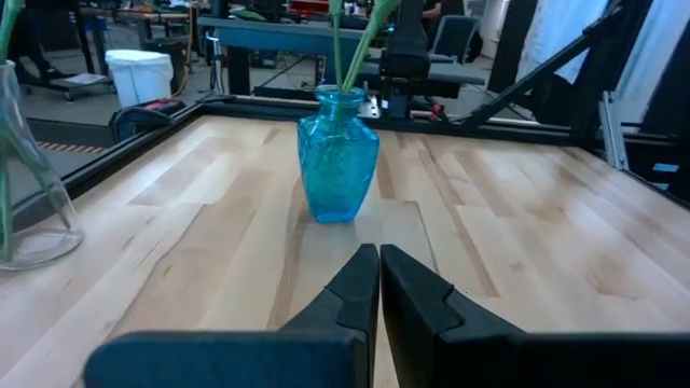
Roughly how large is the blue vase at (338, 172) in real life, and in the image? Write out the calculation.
Physical size ≈ 12.0 cm
Edge pixels: (338, 93), (338, 221)
Size in the image = 221 - 93 = 128 px
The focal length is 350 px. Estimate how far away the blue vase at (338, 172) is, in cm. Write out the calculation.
Distance = focal length * physical size / size in the image = 350 * 12.0 / 128 = 32.8 cm
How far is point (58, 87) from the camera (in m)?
3.332
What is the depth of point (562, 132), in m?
0.691
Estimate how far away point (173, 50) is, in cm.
364.8
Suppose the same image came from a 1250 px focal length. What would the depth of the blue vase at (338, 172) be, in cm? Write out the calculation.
Distance = focal length * physical size / size in the image = 1250 * 12.0 / 128 = 117.2 cm
